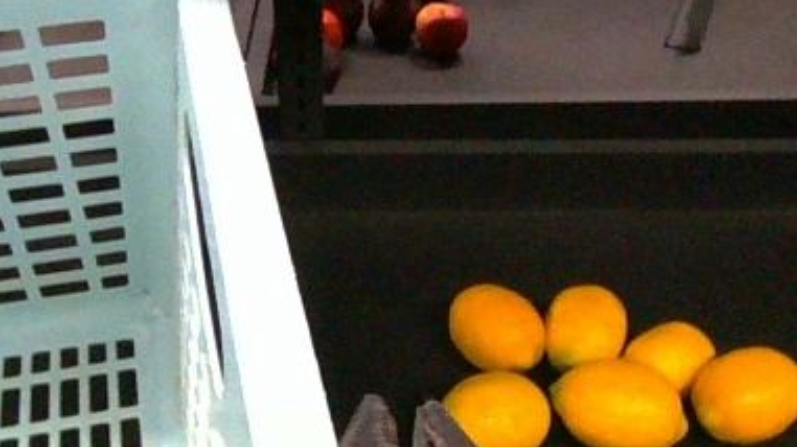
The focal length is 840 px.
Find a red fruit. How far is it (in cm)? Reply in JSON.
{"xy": [440, 24], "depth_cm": 113.4}
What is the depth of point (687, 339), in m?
0.64
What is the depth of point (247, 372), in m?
0.18
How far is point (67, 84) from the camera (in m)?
0.33
